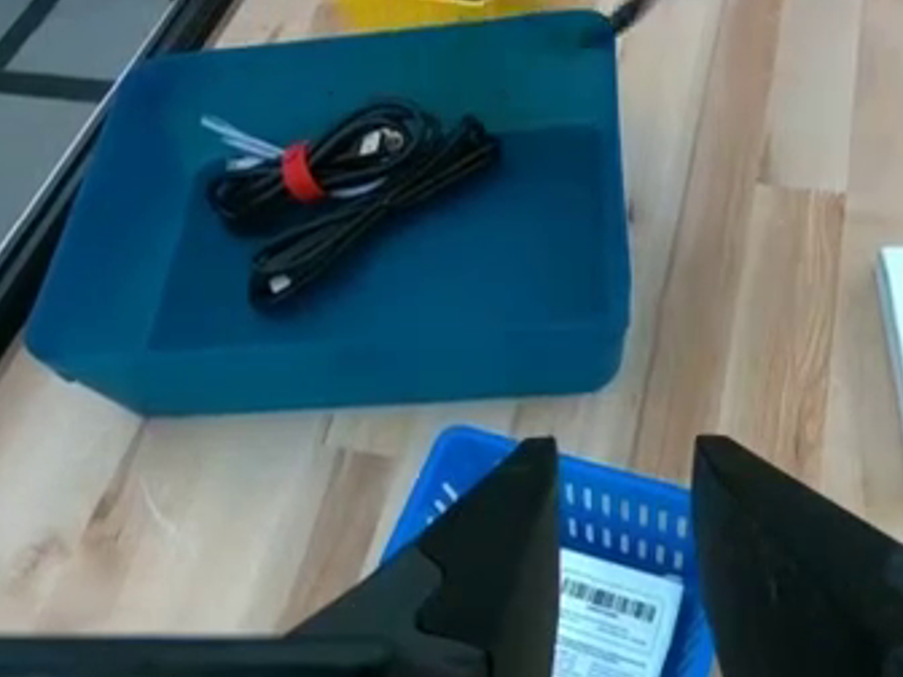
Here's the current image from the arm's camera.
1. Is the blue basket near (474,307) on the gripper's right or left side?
left
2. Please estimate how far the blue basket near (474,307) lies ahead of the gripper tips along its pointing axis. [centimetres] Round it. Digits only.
30
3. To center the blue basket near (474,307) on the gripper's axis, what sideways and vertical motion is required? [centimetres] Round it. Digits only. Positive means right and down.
(-5, 8)
